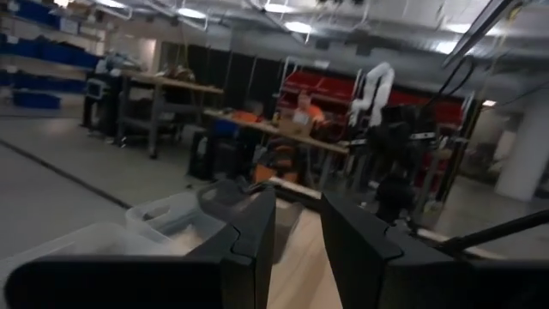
(1) Figure out whether pixel column 220, row 242 or pixel column 305, row 69 is nearer the camera.
Solution: pixel column 220, row 242
(2) Which is more close to camera, pixel column 384, row 33 or pixel column 282, row 118?
Solution: pixel column 282, row 118
(3) depth of pixel column 521, row 136
Give it in feet. A rough figure will do.
Solution: 14 feet
(4) Quick one: depth of pixel column 326, row 81 (feet)? A rough figure will do.
Solution: 14 feet
(5) Distance of pixel column 523, row 154 from the lens (feet)? A rough figure will do.
Solution: 14 feet
(6) Pixel column 523, row 154 is how far from pixel column 282, row 118 (feet)? A rough figure will do.
Solution: 14 feet
